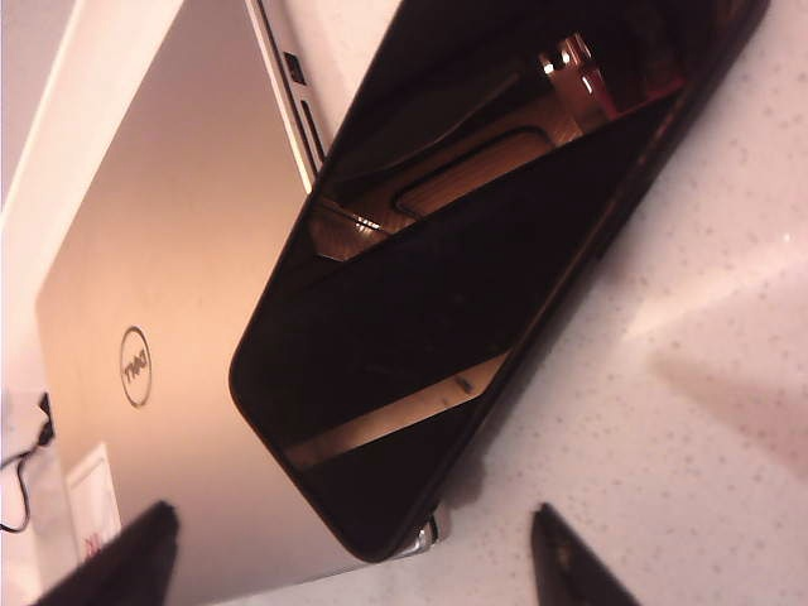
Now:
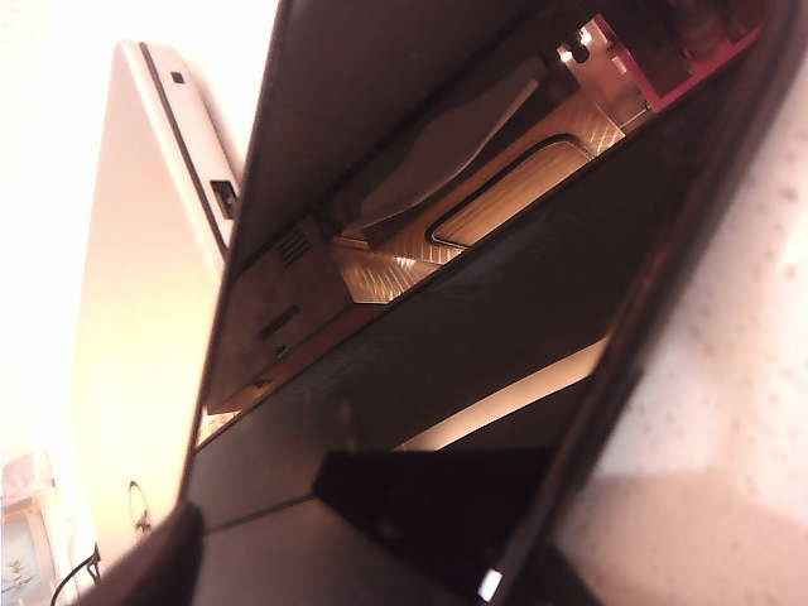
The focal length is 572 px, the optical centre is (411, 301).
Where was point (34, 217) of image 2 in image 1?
[46, 112]
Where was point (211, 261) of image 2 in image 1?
[283, 104]
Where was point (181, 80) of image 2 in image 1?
out of view
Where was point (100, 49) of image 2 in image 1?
out of view
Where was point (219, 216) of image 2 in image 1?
[288, 77]
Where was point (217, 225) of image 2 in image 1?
[287, 82]
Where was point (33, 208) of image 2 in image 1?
[46, 104]
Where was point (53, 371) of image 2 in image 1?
[31, 264]
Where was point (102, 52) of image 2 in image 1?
out of view
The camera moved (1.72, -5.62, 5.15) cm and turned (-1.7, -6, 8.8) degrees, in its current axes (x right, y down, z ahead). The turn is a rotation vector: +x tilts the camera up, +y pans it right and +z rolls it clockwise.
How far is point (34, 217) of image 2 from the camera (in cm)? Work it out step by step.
In image 1: (46, 112)
Lens distortion: small
With the camera's turn undone = (46, 112) rotated by (1.7, 6, -8.8) degrees = (99, 156)
Shift in x = 99 − 34 = 65 px
Pixels from centre = 99 − 411 = -312 px
Depth = (focal length × move right − pixels from centre × move ahead) ÷ shift = (572 × 1.72 − (-312) × 5.15) ÷ 65 = (983.84 − (-1606.8)) ÷ 65 = 2590.64 ÷ 65 = 39.9 cm
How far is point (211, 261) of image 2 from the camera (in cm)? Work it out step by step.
In image 1: (283, 104)
Lens distortion: small
With the camera's turn undone = (283, 104) rotated by (1.7, 6, -8.8) degrees = (314, 106)
Shift in y = 106 − 261 = -155 px
Pixels from centre = 106 − 301 = -195 px
Depth = (focal length × move down − pixels from centre × move ahead) ÷ shift = (572 × (-5.62) − (-195) × 5.15) ÷ (-155) = (-3214.64 − (-1004.25)) ÷ (-155) = -2210.39 ÷ (-155) = 14.3 cm
